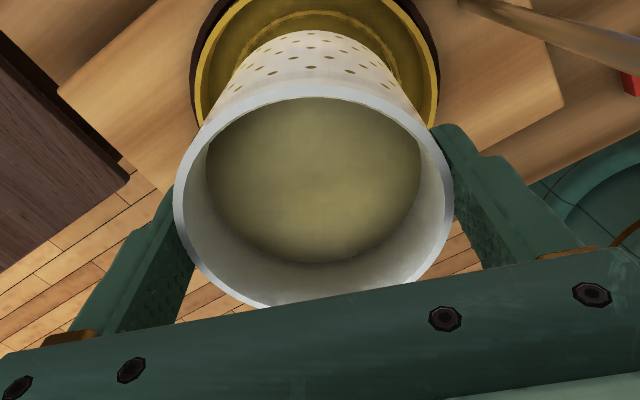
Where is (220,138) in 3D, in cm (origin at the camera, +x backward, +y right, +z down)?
(-13.9, -3.5, -2.2)

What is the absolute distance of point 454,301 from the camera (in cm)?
6.0

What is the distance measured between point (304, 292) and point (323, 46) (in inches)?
3.72

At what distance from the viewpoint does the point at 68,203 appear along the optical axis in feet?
1.79

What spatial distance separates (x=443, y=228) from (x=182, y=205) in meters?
0.08

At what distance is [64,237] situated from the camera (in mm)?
1303

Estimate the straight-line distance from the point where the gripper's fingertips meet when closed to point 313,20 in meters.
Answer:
0.10

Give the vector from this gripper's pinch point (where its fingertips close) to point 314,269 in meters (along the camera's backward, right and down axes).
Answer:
(-0.015, 0.000, 0.039)

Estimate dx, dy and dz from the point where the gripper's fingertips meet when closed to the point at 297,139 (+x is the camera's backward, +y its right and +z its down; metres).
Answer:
(0.012, -0.006, -0.012)

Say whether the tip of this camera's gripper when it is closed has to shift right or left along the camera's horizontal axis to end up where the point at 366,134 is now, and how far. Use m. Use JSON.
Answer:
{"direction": "right", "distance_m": 0.019}

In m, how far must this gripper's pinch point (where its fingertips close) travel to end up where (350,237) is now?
0.03

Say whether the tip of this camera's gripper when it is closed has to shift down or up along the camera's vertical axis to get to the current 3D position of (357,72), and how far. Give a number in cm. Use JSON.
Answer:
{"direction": "up", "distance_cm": 3.0}

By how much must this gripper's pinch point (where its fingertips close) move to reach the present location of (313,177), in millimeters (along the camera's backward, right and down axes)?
(4, 0, 1)

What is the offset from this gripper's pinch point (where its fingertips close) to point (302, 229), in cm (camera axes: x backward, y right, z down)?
(-0.9, -0.5, 2.2)

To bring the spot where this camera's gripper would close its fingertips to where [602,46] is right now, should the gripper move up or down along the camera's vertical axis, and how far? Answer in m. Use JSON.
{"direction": "up", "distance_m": 0.031}

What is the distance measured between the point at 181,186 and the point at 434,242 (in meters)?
0.08

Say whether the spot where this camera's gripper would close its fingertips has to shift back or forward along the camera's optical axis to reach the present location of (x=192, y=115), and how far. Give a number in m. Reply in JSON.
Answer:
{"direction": "forward", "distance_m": 0.085}

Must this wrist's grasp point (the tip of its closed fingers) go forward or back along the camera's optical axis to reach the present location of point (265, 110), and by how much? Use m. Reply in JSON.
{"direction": "back", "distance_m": 0.018}

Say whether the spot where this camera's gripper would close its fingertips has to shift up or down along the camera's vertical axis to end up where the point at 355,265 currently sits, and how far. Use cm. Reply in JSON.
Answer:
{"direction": "down", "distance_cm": 3.7}

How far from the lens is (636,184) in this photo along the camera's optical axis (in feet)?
1.48
